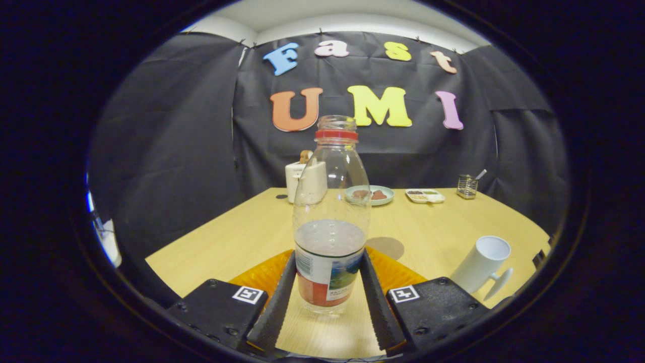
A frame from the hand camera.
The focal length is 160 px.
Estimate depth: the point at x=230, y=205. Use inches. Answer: 34.6 in.
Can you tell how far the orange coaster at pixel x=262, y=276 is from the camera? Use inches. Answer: I'd say 3.6 in.
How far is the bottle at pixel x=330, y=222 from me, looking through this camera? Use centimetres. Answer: 10.0 cm, roughly.
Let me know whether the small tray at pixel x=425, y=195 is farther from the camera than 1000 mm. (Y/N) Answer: N.
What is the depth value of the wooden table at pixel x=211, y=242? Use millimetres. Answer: It's roughly 319 mm from the lens.
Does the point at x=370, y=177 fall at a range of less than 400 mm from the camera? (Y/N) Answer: N.
